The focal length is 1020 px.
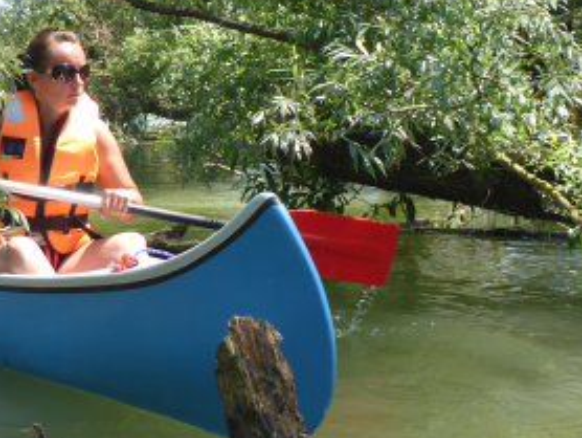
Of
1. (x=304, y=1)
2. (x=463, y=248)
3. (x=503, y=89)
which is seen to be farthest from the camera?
(x=463, y=248)

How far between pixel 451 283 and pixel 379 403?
287 cm

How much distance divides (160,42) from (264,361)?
10734mm

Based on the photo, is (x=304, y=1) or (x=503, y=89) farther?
(x=304, y=1)

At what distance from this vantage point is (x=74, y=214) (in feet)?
16.0

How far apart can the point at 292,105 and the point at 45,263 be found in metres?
2.12

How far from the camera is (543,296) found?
702 cm

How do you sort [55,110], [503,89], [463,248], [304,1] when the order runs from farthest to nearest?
[463,248]
[304,1]
[503,89]
[55,110]

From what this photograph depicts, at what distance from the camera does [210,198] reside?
1234cm

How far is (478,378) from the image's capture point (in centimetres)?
509

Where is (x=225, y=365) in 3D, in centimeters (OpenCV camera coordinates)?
(-16, 34, 240)

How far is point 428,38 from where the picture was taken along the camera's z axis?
5.69m

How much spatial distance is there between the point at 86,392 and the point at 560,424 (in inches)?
79.6

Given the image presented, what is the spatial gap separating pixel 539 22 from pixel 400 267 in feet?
9.32

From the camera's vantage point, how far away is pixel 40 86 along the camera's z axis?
4.61 meters

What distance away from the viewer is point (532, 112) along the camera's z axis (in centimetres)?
574

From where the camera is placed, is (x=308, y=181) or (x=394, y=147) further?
(x=308, y=181)

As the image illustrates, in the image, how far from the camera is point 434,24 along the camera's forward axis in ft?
19.1

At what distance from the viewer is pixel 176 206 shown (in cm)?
1131

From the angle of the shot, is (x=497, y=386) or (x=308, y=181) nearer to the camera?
(x=497, y=386)

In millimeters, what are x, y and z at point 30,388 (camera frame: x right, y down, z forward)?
(-1208, 783, 4716)

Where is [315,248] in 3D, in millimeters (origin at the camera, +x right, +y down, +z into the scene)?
(107, 131, 4779)

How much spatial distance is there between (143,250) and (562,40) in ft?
8.96
